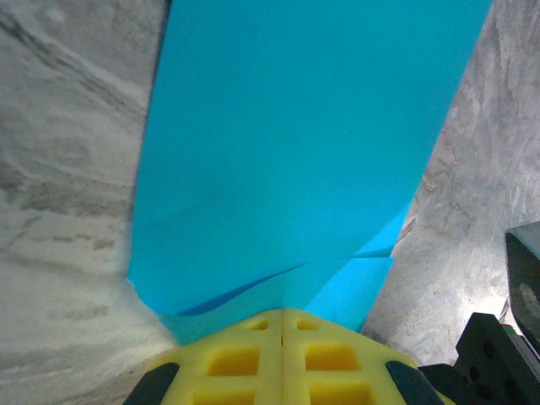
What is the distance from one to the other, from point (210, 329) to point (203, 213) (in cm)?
2.9

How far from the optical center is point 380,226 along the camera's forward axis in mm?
117

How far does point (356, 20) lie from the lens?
0.257 feet

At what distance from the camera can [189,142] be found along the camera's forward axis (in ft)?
0.19

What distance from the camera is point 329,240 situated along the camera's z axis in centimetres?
9.8

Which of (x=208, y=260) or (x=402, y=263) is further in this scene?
(x=402, y=263)

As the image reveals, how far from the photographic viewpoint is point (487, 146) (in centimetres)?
18.8

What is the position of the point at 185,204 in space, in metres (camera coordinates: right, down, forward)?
(-0.017, 0.000, 0.062)

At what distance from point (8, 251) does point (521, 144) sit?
1.023 feet

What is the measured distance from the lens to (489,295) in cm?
37.2

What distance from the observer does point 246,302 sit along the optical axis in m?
0.08

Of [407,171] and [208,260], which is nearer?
[208,260]

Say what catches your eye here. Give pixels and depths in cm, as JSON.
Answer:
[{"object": "paper", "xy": [295, 152], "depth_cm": 7.8}]

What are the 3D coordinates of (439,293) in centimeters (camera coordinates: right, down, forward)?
(10.6, 5.8, 21.1)

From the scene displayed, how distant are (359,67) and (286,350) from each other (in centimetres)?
7.0

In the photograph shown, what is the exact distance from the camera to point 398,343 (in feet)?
0.60

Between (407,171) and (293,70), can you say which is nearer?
(293,70)

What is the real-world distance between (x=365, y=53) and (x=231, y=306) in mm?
72
